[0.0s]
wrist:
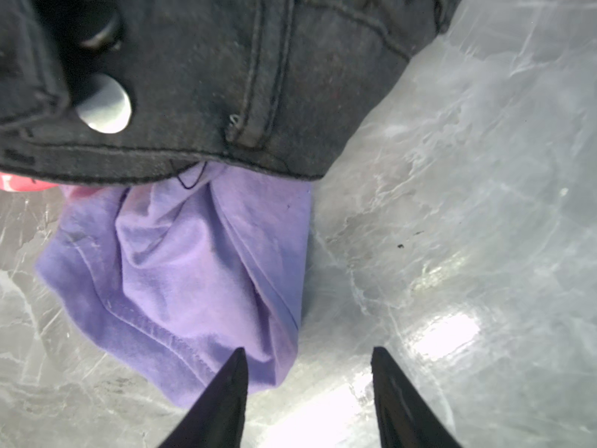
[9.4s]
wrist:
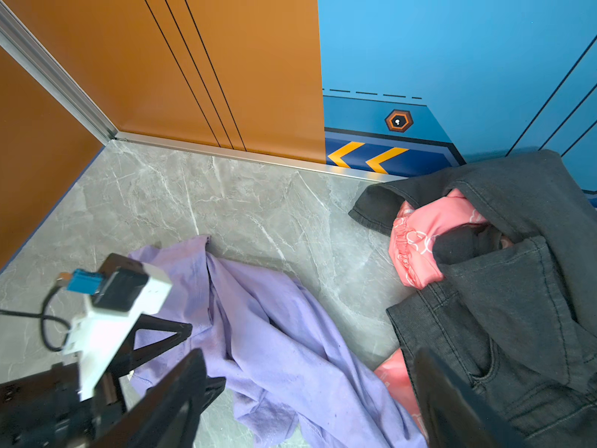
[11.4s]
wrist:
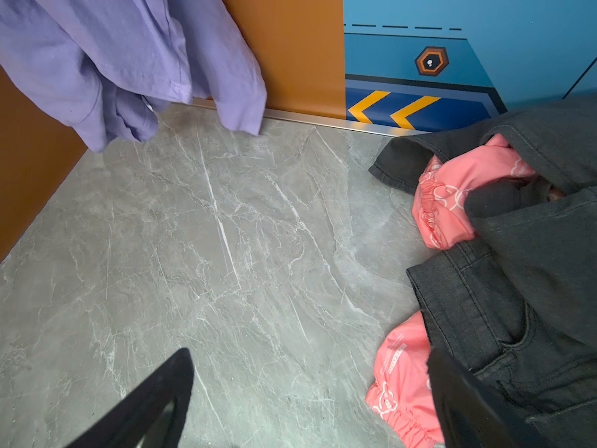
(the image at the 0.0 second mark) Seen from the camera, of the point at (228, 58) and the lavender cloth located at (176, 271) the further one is the lavender cloth located at (176, 271).
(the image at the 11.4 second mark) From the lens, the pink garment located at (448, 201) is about 30.8 centimetres away.
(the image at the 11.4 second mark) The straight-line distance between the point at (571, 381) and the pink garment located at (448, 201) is 21.3 centimetres.
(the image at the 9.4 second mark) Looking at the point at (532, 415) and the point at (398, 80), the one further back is the point at (398, 80).
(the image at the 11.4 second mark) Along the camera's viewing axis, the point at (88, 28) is 31.5 centimetres out.
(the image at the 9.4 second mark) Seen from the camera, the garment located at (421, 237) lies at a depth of 35.6 centimetres.
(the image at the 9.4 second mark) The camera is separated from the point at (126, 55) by 49.3 centimetres.
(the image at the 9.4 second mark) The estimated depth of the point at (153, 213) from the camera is 54.2 centimetres.
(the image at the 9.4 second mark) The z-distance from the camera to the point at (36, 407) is 18.6 centimetres.
